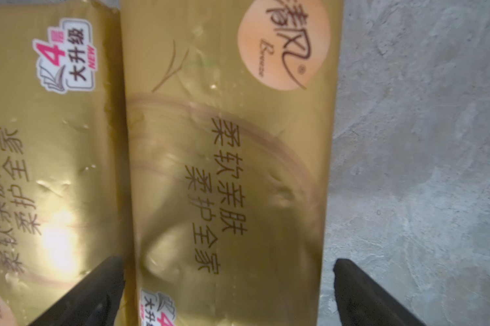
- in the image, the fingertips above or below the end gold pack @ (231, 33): below
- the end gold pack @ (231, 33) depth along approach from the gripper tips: 19 mm
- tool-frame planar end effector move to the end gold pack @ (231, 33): 0 mm right; 85 mm up
